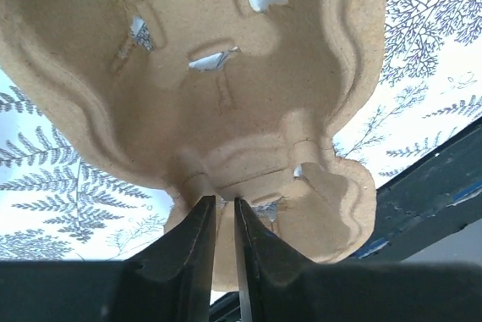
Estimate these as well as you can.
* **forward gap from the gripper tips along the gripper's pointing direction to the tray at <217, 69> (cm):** 4.0
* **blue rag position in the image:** Can't see any blue rag
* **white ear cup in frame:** Nope
